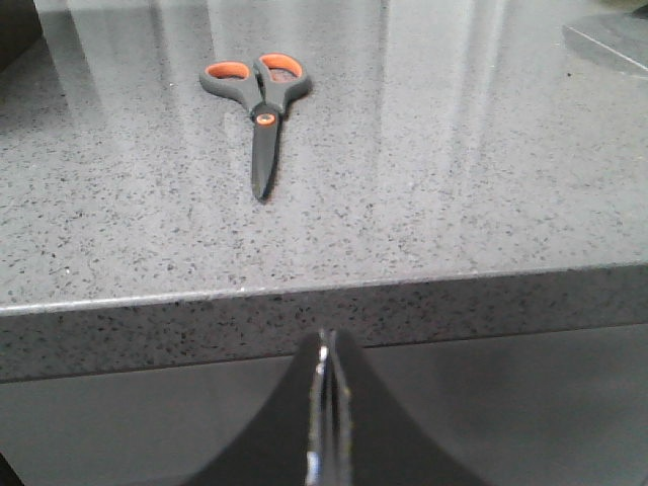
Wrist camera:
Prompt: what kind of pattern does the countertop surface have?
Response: speckled, granite-like

Prompt: distance between the scissors seen at <258, 106> and the spot at pixel <214, 340>, in centimeters?
Response: 17.4 cm

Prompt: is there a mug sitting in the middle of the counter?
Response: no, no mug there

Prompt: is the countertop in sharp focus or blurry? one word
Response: sharp

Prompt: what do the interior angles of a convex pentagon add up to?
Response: They add up to 540 degrees.

